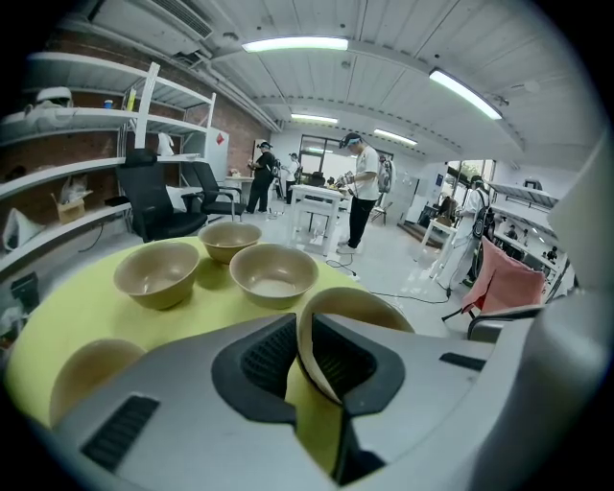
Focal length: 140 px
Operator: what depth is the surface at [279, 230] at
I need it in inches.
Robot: Approximately 95.0 in
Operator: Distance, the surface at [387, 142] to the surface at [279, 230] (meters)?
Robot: Approximately 5.009 m
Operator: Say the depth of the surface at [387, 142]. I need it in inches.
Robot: Approximately 163.8 in
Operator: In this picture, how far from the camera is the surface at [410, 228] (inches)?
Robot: Approximately 169.3 in
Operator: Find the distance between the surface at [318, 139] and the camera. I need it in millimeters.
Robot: Approximately 4601 mm
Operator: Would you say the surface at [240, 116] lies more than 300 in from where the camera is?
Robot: No
